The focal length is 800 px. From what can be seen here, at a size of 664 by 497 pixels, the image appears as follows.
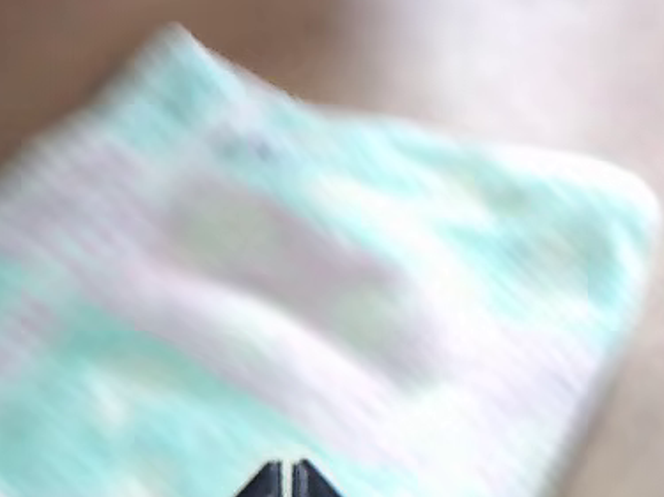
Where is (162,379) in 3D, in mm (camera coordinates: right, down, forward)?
(-61, 47, 280)

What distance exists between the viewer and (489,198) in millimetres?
353

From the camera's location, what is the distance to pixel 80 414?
0.875 feet

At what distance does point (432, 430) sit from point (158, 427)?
0.317ft

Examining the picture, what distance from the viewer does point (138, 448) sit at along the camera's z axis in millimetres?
263

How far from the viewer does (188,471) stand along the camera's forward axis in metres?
0.261

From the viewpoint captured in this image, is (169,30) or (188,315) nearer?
(188,315)

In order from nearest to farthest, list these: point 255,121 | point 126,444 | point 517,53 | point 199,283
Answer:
1. point 126,444
2. point 199,283
3. point 255,121
4. point 517,53

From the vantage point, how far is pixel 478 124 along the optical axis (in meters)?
0.379

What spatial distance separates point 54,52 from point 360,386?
0.212m

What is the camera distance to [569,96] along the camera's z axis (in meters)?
0.398

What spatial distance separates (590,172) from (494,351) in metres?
0.109

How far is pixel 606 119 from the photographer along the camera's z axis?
0.392 meters

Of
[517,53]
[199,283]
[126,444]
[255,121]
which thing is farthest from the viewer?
[517,53]

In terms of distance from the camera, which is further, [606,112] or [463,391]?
[606,112]

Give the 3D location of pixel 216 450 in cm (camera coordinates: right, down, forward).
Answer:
(-3.9, 6.9, 26.7)

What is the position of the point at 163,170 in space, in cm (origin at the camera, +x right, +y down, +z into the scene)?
(-7.1, -3.3, 33.6)

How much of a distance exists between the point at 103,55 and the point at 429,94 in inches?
5.98

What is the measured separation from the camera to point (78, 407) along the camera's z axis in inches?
10.55

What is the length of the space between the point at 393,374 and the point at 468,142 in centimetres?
12.6

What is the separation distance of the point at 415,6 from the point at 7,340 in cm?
26.4

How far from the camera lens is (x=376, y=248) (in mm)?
329

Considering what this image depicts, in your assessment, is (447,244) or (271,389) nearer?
(271,389)
